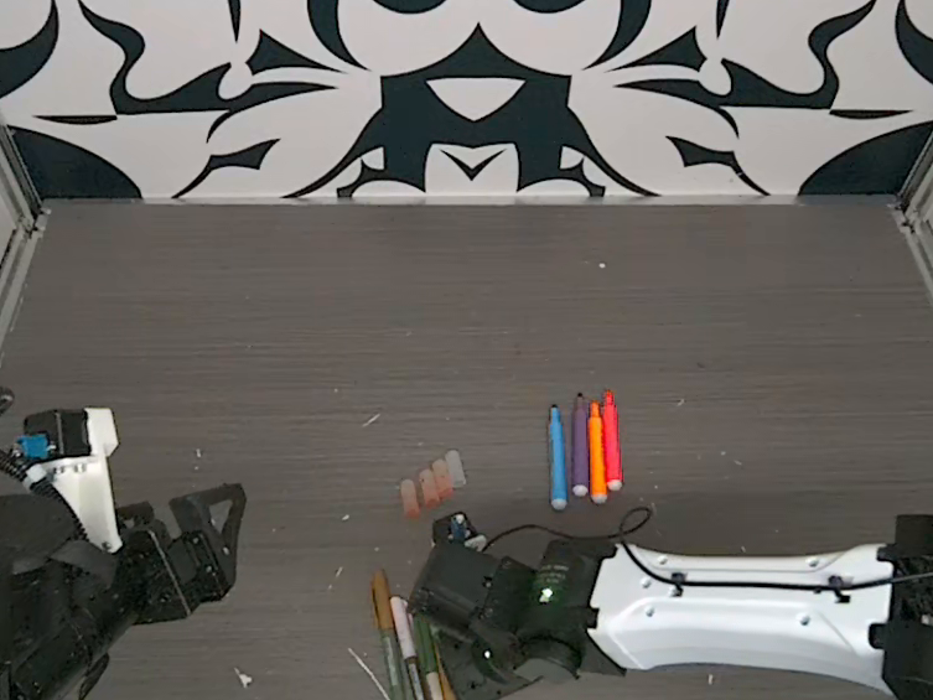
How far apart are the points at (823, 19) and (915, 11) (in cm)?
10.1
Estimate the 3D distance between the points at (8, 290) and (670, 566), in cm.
95.8
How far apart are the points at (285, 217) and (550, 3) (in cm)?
44.6
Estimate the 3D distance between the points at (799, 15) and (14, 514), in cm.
96.9
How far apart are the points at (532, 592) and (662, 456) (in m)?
0.423
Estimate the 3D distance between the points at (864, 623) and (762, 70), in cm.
81.7
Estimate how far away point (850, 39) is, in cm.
109.2
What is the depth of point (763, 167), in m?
1.247
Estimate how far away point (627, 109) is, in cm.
116.8
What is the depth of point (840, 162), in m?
1.228
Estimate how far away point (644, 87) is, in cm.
115.0
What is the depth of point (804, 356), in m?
1.091
